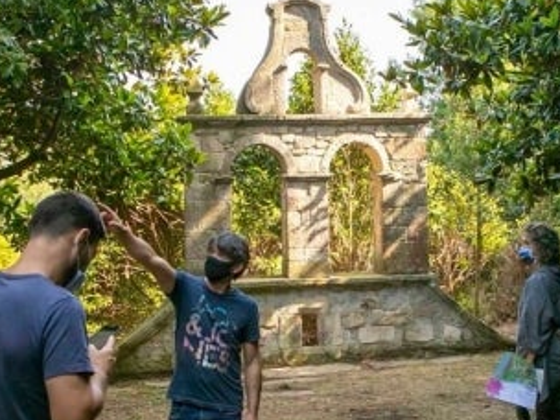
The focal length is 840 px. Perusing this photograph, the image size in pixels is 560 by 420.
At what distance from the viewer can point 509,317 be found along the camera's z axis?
50.3 feet

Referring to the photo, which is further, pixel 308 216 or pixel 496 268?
pixel 496 268

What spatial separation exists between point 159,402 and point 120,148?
8.72 ft

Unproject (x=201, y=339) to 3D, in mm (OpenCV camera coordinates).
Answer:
(-366, 608, 3935)

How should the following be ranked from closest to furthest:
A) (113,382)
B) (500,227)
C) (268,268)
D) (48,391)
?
(48,391)
(113,382)
(268,268)
(500,227)

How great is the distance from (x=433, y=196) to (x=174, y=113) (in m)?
7.44

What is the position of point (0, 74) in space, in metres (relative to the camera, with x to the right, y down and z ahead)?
(-2.23, -1.08, 6.71)

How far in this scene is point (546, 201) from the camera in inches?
735

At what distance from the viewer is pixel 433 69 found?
7152 millimetres

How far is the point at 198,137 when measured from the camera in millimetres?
10756

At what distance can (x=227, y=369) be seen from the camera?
12.8 feet

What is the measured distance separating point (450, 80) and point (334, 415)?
10.4 feet

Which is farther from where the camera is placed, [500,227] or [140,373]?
[500,227]

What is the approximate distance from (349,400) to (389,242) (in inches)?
131

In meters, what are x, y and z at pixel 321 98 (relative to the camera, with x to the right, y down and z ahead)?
(0.56, -1.51, 11.28)

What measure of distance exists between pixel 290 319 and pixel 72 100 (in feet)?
14.2

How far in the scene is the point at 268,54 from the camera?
11.2 metres

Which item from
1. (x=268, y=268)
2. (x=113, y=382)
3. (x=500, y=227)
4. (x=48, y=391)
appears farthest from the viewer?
(x=500, y=227)

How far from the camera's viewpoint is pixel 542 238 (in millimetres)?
5142

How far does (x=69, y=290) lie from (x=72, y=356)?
31cm

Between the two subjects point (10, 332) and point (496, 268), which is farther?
point (496, 268)

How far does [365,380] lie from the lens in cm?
943

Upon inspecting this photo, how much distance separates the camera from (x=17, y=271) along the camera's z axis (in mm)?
2325
